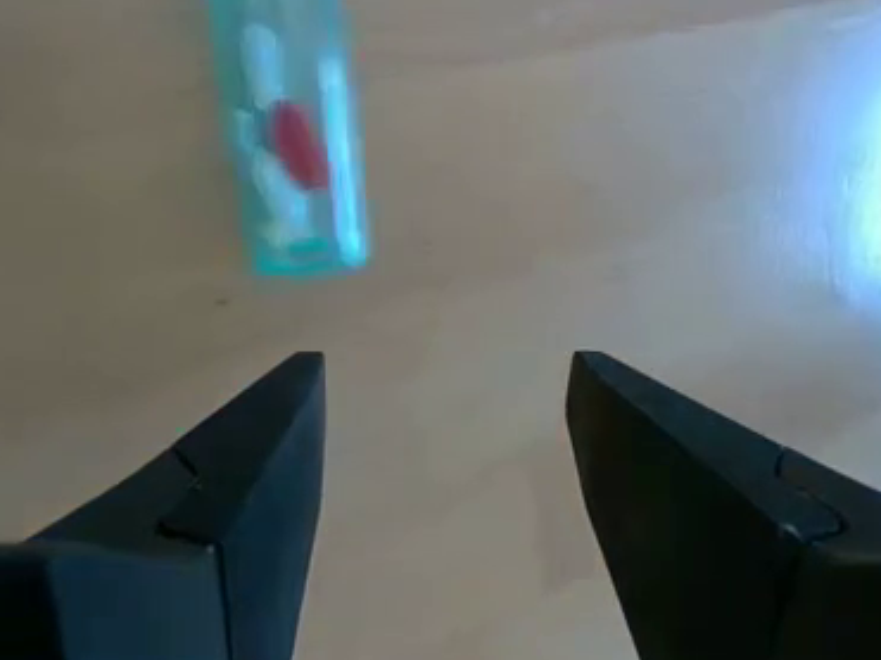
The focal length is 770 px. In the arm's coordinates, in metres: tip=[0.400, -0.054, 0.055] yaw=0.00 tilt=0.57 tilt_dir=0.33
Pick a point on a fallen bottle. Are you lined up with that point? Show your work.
Fallen bottle: pixel (283, 86)
Going straight down, the gripper lands at: (277, 304)
Offset right in the image ≈ 0.002 m
Offset up in the image ≈ 0.044 m
Image right, in the arm's axes = (cos(yaw), sin(yaw)) = (cos(0.00), sin(0.00)) = (1.000, 0.000)
Image up, in the arm's axes = (-sin(yaw), cos(yaw)) = (0.000, 1.000)
Move = offset right × image right + offset up × image up = 0.002 × (1.000, 0.000) + 0.044 × (0.000, 1.000) = (0.002, 0.044) m
New position = tip + move = (0.400, -0.054) + (0.002, 0.044) = (0.402, -0.010) m
Length of the move = √(0.002² + 0.044²) = 0.044 m
Lined up (within 0.02 m)? 0.044 ≥ 0.02, so no
